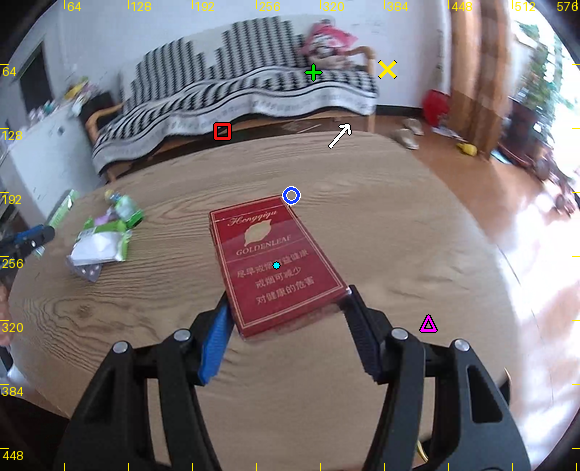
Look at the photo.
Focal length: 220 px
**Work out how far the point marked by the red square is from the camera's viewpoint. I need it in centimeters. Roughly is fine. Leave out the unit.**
96

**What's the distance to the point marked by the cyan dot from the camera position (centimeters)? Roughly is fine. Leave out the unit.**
11

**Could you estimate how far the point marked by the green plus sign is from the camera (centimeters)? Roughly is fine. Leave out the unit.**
89

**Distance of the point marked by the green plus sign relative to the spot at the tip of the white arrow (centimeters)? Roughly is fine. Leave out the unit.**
73

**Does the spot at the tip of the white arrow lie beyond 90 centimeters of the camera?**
yes

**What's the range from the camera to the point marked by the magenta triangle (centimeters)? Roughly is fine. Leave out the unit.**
17

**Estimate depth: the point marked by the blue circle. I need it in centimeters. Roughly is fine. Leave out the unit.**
31

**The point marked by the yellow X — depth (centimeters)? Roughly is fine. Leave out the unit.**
137

